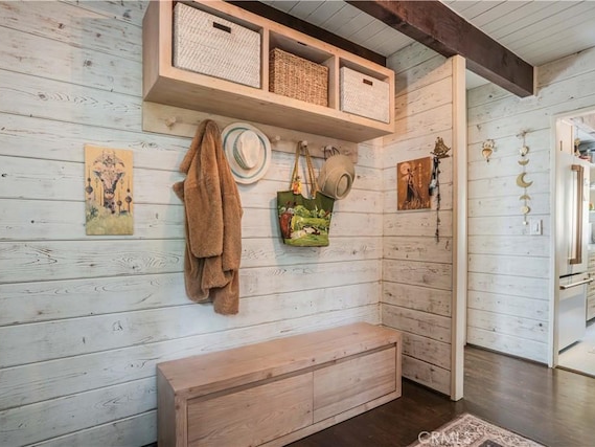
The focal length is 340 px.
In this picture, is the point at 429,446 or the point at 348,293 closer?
the point at 429,446

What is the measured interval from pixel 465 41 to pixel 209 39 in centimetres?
166

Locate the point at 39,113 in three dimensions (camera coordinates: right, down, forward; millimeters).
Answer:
(-1131, -480, 1459)

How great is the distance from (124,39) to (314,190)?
4.31 ft

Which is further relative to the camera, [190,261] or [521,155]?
[521,155]

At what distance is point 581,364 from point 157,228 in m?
3.37

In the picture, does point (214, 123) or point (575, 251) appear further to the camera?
point (575, 251)

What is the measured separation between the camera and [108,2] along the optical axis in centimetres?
162

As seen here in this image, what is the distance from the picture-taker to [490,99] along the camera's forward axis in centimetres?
312

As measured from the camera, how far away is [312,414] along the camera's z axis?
5.98 ft

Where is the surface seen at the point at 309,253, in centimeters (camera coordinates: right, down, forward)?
(8, 20, 228)

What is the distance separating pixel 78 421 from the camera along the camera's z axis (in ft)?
5.00

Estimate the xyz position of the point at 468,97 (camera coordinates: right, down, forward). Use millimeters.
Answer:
(1651, -1210, 3288)

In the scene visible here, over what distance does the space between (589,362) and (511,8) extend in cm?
276

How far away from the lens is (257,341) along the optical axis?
6.72ft

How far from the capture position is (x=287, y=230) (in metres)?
2.03

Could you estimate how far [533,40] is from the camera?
2.40m

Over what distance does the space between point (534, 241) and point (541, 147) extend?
77 centimetres

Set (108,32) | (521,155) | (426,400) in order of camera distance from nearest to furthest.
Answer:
(108,32), (426,400), (521,155)

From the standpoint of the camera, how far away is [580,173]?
308 centimetres

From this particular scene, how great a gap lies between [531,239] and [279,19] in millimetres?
2593

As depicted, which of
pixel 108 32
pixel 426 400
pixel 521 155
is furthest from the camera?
pixel 521 155

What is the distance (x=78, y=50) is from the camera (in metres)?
1.55
